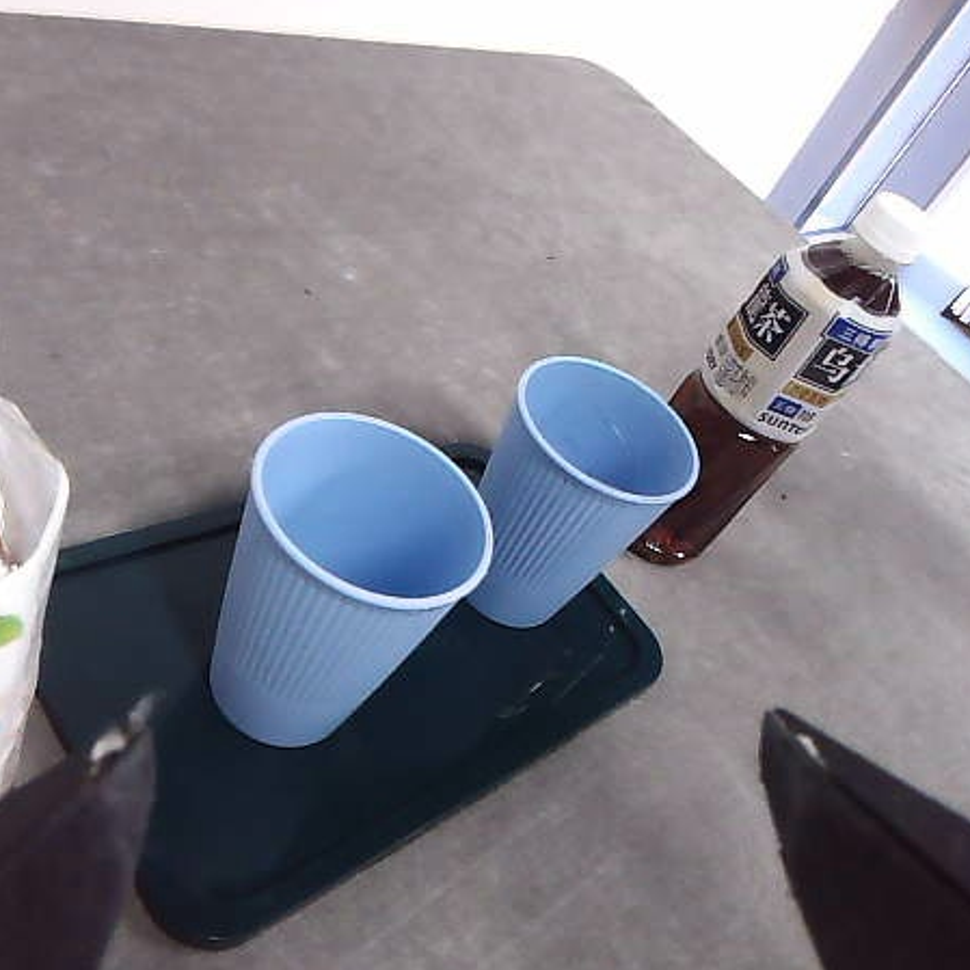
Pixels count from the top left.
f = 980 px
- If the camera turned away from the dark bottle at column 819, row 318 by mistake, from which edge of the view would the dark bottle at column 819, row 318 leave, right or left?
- Right
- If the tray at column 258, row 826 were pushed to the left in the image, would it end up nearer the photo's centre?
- No
